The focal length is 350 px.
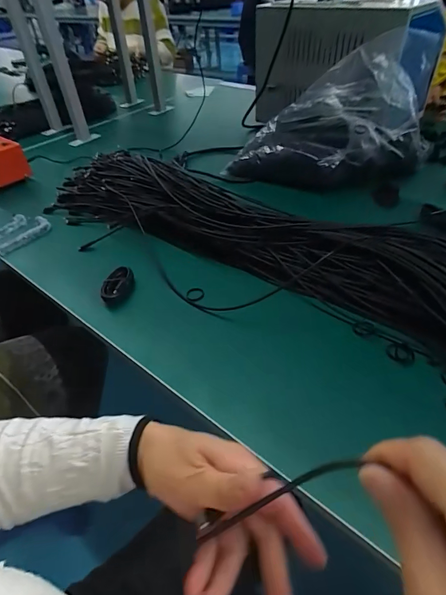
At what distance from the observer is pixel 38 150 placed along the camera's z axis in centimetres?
93.7

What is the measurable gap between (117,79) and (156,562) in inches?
67.82

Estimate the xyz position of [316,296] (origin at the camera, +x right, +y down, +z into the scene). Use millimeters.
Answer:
(135, -2, 507)

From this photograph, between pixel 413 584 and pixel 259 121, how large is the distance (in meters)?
1.093

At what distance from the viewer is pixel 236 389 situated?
0.575 m

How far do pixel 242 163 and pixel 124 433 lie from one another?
679mm

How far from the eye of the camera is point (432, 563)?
0.139 meters

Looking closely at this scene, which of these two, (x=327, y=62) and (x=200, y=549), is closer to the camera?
(x=200, y=549)

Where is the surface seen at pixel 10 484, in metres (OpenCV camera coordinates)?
(-0.164, 0.145, 0.271)

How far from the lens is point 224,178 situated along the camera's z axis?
80.1 cm

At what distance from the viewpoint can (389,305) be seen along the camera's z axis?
465 mm

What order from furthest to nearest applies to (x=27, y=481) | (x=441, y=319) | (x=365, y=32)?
(x=365, y=32) → (x=441, y=319) → (x=27, y=481)

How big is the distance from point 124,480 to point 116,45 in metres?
1.727

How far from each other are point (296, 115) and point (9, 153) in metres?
0.665

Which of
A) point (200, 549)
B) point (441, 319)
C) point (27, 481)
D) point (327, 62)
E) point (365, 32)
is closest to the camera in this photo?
point (200, 549)

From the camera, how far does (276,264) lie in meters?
0.525

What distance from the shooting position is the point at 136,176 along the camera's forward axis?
68.5 centimetres

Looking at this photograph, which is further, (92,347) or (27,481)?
(92,347)

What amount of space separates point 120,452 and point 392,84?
2.728ft

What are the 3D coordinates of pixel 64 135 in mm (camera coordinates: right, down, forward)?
(-477, -488, 1056)

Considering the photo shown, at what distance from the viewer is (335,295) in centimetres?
49.7

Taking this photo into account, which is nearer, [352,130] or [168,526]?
[168,526]

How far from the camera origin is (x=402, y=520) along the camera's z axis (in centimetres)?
15.2
